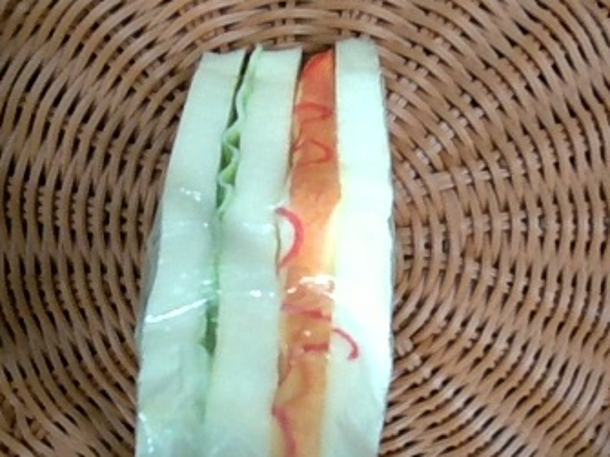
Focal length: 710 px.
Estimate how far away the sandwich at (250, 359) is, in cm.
13.6
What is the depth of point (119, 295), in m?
0.210
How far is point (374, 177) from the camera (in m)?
0.155
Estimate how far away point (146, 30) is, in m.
0.200
